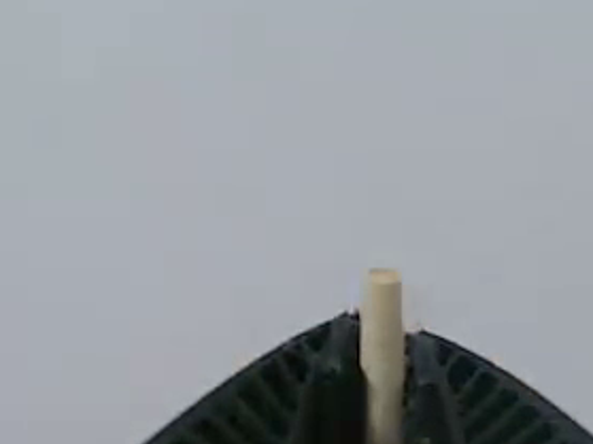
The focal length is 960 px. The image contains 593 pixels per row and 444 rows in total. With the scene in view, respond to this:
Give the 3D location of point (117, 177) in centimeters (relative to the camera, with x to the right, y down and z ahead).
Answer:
(-7.5, -2.0, 42.9)

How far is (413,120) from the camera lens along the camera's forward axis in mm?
381

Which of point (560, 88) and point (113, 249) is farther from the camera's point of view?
point (113, 249)

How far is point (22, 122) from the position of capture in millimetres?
436

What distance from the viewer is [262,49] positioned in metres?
0.393

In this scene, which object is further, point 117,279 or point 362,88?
point 117,279

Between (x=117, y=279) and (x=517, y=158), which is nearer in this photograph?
(x=517, y=158)

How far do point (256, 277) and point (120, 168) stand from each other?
0.074m

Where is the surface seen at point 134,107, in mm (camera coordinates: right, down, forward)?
(-67, -49, 417)

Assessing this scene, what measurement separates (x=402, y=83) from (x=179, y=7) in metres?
0.097

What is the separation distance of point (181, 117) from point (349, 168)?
74mm

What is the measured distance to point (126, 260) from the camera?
438 millimetres

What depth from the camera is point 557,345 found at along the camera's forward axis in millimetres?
384

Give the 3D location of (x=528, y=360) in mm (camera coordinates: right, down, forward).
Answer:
(95, 57, 390)

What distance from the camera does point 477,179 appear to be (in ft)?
1.240

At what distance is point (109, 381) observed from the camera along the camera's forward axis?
0.459 metres

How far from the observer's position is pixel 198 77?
1.328 feet

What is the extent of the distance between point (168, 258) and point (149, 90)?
0.240 feet

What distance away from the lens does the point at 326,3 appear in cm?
38.0

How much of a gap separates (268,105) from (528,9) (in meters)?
0.114
